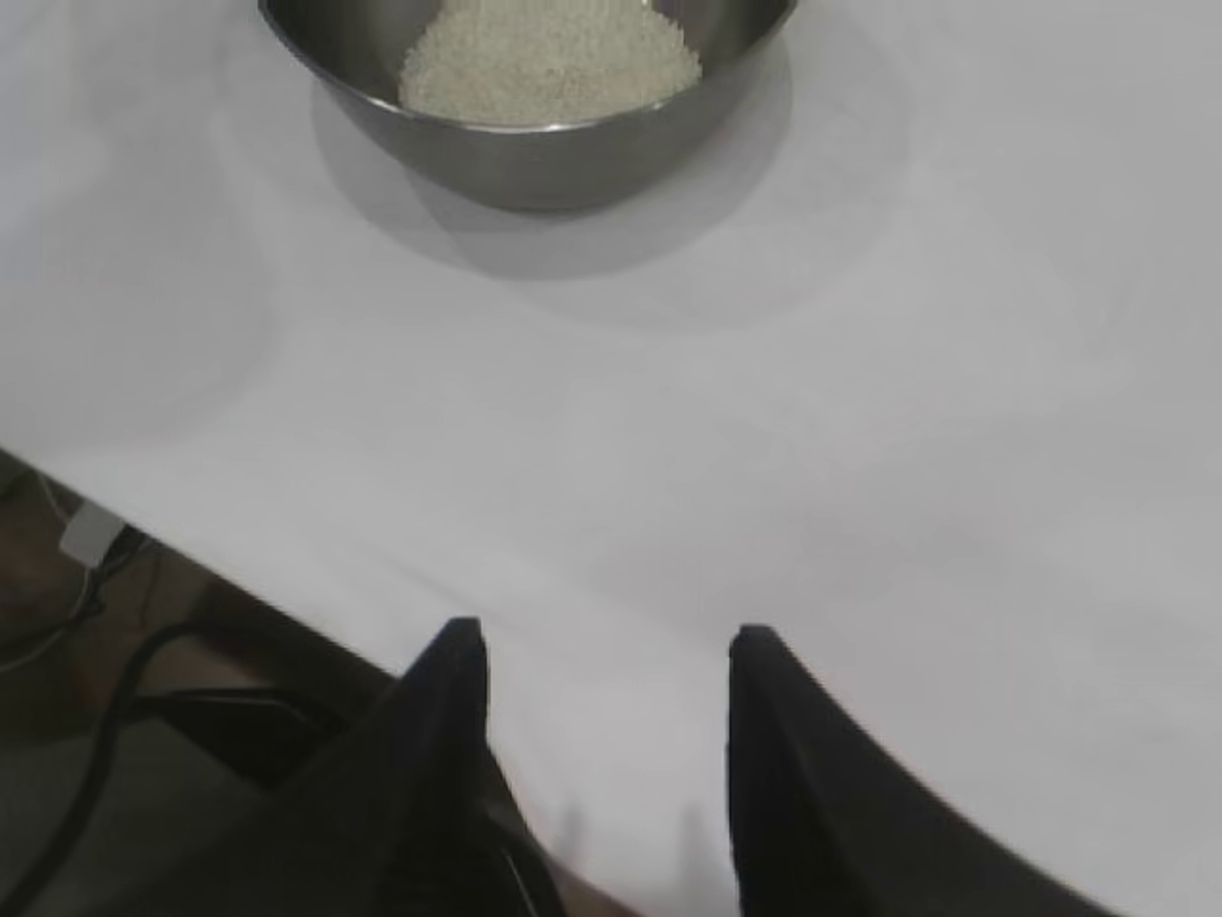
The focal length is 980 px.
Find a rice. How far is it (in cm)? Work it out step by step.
Location: (548, 62)
Edge pixels: (401, 65), (701, 65)
Size in pixels = 701 - 401 = 300 px
Physical size: about 10.8 cm
Depth = focal length * physical size / size in pixels = 980 * 10.8 / 300 = 35.3 cm
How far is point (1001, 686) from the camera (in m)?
0.271
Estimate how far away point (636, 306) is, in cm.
32.3
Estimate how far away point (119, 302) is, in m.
0.323
